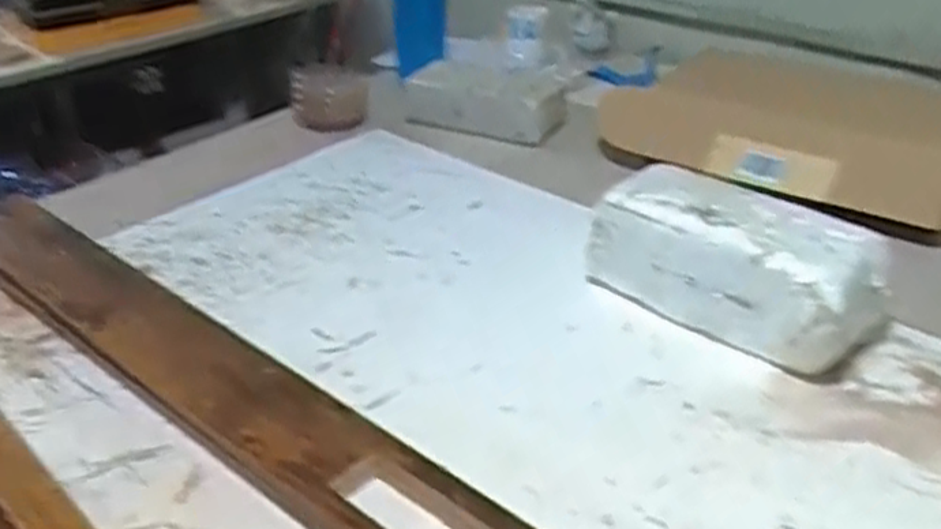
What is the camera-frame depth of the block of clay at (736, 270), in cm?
79.0
